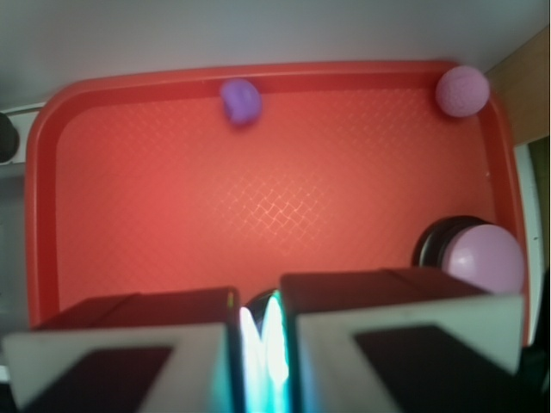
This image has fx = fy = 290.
### Judging by the image, how wide do you think the purple duck is? (in centimetres)
3.0 cm

### Compute the depth of the purple duck in camera coordinates. (in centimetres)
21.9 cm

